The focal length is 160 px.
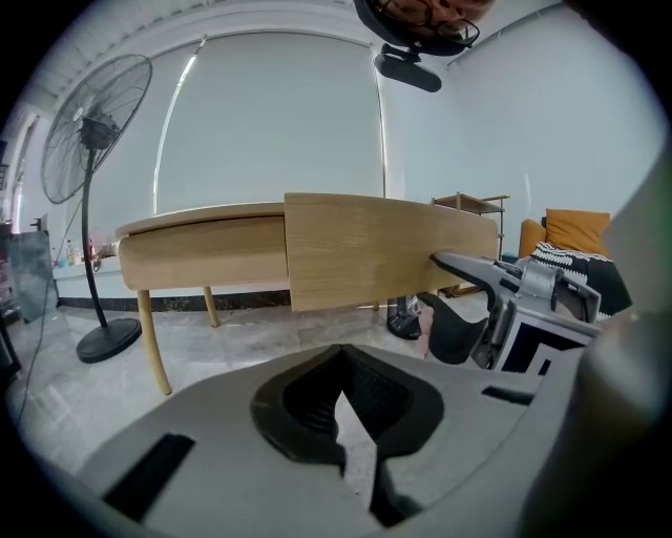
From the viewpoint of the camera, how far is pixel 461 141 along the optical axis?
1.060 m

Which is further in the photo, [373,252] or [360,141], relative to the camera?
[360,141]

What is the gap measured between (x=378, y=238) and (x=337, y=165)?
44.03 inches

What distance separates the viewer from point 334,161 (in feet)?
3.317

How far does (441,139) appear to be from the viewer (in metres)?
0.998

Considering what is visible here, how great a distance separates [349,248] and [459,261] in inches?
4.94

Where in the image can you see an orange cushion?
[576, 227]

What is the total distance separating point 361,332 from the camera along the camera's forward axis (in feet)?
2.082

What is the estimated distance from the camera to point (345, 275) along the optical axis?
0.155 meters

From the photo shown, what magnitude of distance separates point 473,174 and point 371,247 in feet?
6.249

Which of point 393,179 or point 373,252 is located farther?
point 393,179

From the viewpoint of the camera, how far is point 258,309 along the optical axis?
834 millimetres

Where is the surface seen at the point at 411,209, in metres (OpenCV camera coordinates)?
(0.084, -0.066, 0.163)

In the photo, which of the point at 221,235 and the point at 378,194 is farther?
the point at 378,194

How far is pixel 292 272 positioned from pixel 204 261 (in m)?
0.224

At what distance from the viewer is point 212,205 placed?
84.7 centimetres

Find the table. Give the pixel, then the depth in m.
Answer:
(200, 247), 0.231 m

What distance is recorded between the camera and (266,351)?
50.8cm

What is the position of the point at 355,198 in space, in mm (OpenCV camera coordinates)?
(18, -66, 141)

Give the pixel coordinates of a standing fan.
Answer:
(95,138)
